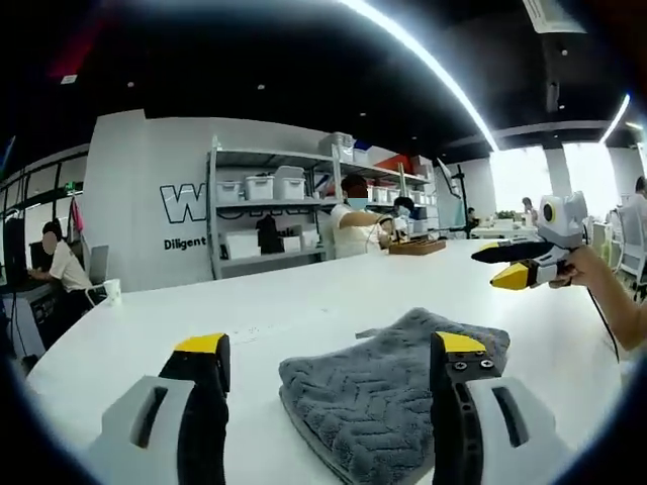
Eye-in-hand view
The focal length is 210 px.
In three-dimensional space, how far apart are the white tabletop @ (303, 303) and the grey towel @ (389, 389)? 15.1 inches.
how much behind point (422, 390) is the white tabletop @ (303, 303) 15.0 inches.
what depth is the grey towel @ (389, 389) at 6.1 inches.
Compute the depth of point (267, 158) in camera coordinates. 88.9 inches.
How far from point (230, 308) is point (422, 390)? 19.4 inches.
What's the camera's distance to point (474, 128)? 135.1 inches.
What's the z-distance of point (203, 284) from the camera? 30.8 inches.
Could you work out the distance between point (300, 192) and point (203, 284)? 67.5 inches.
